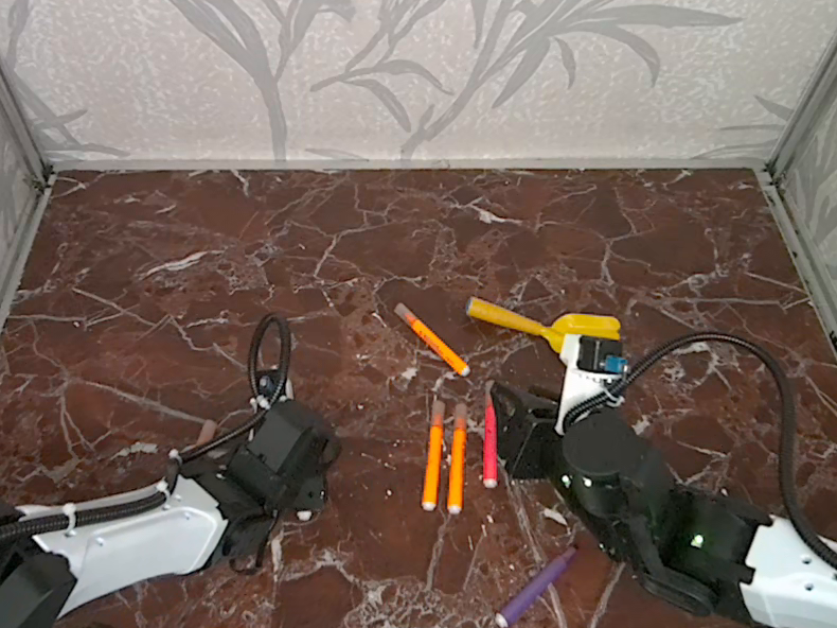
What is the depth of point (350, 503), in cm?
89.8
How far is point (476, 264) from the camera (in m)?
1.118
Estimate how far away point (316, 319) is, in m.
1.062
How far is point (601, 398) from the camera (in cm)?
67.4
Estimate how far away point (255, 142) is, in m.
1.252
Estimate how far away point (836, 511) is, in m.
0.894
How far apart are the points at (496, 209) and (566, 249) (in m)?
0.121
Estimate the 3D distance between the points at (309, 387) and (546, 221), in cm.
43.9
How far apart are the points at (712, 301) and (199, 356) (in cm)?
70.4
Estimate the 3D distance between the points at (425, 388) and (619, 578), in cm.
30.5
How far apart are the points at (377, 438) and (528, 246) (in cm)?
37.7
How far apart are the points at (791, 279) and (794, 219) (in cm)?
16.8
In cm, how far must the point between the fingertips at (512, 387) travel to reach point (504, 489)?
17.2
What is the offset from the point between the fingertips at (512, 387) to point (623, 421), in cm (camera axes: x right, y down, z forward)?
5.2, -1.2, -19.5
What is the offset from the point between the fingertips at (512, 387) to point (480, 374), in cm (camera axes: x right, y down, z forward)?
-0.6, 2.3, 20.2
